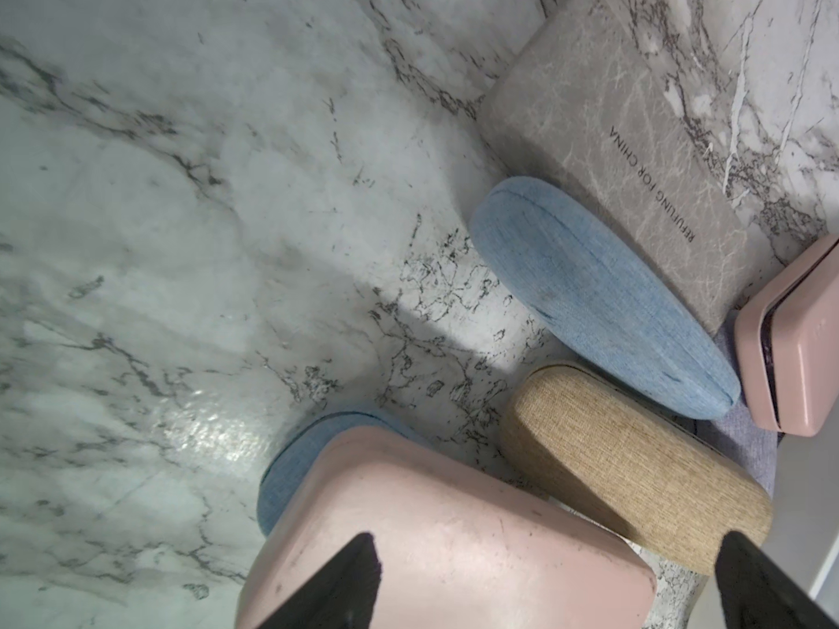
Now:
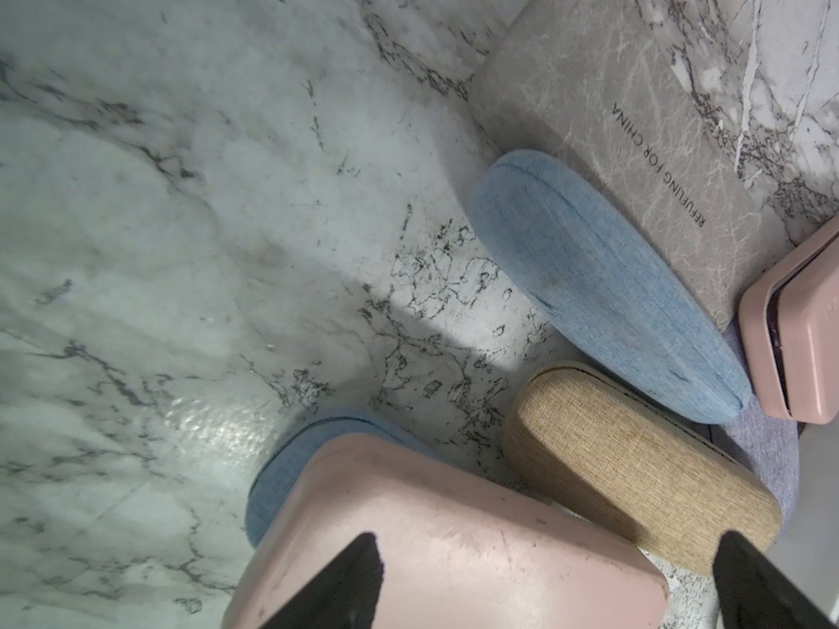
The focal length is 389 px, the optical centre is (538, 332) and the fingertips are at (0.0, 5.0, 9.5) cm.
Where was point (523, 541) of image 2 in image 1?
[521, 530]
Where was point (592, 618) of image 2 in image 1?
[584, 606]
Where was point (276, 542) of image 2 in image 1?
[292, 524]
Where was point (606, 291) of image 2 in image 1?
[600, 303]
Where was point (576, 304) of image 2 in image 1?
[574, 314]
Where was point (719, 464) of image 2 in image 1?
[708, 455]
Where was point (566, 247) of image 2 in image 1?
[562, 264]
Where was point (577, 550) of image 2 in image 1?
[570, 540]
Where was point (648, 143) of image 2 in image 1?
[642, 164]
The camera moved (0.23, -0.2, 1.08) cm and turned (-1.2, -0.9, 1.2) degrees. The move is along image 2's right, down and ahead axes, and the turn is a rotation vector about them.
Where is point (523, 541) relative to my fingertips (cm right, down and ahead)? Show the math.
Same point in image 1: (521, 530)
Lens distortion: small
Corrected for the turn = (521, 530) rotated by (1.2, 0.9, -1.2) degrees = (531, 520)
Shift in y = 520 - 541 = -21 px
Pixels from centre = 520 - 332 = 188 px
Depth = (focal length × move down - pixels from centre × move ahead) / shift = (389 × (-0.2) - 188 × 1.08) / (-21) = (-77.8 - 203.04) / (-21) = -280.84 / (-21) = 13.4 cm
Right of the camera ≈ -0.5 cm
Down from the camera ≈ 6.8 cm
From the fingertips = (right, down, depth) - fingertips = (-0.5, 6.8, 13.4) - (0.0, 5.0, 9.5) = (-0.5, 1.8, 3.9) cm
Would the fingertips close on that exact spot? no
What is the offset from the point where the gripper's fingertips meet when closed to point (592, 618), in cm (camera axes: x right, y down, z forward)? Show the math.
Same point in image 1: (584, 606)
Lens distortion: small
Corrected for the turn = (584, 606) rotated by (1.2, 0.9, -1.2) degrees = (595, 593)
Shift in y = 593 - 618 = -25 px
Pixels from centre = 593 - 332 = 261 px
Depth = (focal length × move down - pixels from centre × move ahead) / shift = (389 × (-0.2) - 261 × 1.08) / (-25) = (-77.8 - 281.88) / (-25) = -359.68 / (-25) = 14.4 cm
Right of the camera ≈ 2.0 cm
Down from the camera ≈ 9.9 cm
From the fingertips = (right, down, depth) - fingertips = (2.0, 9.9, 14.4) - (0.0, 5.0, 9.5) = (2.0, 4.9, 4.9) cm
Would the fingertips close on that exact spot? no
